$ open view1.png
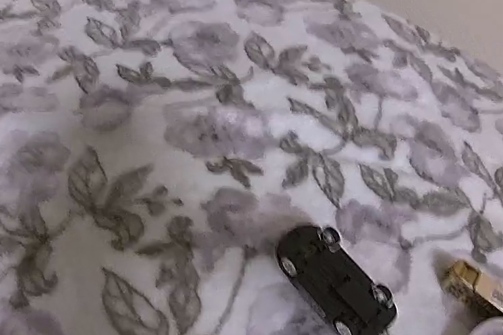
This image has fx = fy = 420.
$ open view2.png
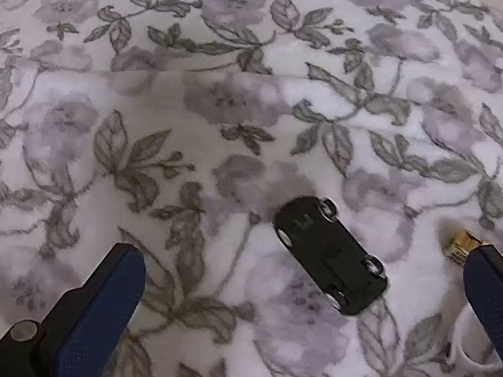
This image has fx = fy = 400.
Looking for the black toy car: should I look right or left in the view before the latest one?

right

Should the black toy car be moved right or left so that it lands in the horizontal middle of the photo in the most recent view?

left

